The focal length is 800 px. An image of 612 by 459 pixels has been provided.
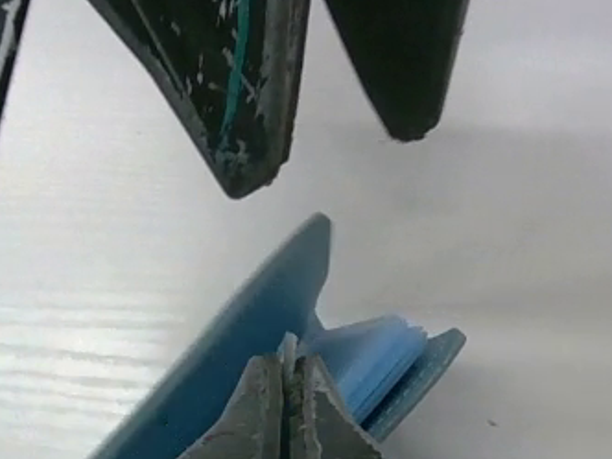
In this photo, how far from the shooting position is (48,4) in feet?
1.033

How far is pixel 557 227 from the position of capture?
27.5 centimetres

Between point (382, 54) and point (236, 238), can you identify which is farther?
point (236, 238)

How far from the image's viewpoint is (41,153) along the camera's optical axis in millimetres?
283

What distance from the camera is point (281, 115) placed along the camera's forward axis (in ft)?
0.460

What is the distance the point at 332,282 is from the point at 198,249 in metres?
0.046

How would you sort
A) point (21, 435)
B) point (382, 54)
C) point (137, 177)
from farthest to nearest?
point (137, 177)
point (21, 435)
point (382, 54)

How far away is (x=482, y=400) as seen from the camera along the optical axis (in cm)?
24.5

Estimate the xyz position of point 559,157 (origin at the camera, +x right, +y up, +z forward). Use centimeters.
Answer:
(9.1, 2.5, 28.8)

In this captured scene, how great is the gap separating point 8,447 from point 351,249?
0.125m

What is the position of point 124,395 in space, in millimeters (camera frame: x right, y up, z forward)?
(-56, -51, 243)

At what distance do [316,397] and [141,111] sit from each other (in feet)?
0.653

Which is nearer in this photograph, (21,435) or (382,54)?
(382,54)

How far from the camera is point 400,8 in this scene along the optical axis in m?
0.202

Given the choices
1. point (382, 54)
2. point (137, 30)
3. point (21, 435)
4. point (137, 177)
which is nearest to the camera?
point (137, 30)

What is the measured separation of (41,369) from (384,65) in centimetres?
13.9

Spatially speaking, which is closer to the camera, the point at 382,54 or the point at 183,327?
the point at 382,54

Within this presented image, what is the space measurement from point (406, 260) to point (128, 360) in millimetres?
97

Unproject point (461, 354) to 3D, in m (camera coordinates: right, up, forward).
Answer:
(0.049, -0.040, 0.252)

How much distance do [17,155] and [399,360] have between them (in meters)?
0.175

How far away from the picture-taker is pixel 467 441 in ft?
0.785

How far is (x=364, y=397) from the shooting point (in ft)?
0.533

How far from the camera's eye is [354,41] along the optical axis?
8.26 inches
